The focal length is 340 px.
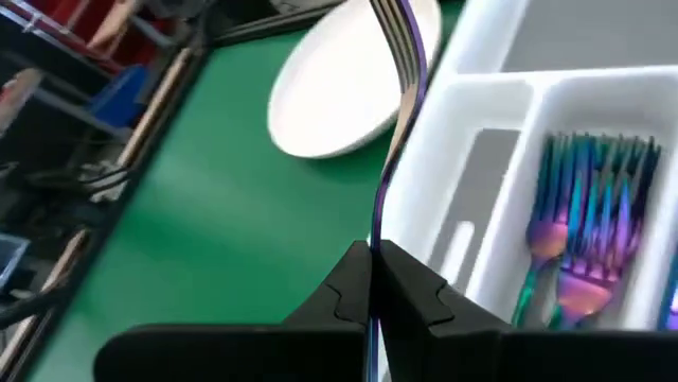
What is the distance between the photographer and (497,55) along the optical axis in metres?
0.246

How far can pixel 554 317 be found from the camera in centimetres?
16.5

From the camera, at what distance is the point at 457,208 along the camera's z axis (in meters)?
0.226

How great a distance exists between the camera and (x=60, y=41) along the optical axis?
2.769 meters

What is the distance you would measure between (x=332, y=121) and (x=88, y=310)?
0.478 m

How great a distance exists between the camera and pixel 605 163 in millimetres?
166

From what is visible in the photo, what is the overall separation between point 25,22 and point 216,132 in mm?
3324

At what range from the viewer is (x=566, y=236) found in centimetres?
16.9

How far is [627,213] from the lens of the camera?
0.153 metres

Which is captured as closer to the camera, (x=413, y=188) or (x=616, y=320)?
(x=616, y=320)

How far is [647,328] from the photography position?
0.130m

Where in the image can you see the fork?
(400, 64)

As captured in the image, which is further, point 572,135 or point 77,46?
point 77,46

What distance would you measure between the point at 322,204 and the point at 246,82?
29.1 centimetres

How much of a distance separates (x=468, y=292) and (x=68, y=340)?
608 mm

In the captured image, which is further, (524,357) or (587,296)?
(587,296)

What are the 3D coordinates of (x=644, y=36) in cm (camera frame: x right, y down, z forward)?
(17.8, -9.1, 19.9)

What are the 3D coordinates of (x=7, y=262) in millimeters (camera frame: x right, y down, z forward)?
(-2003, 418, 2045)
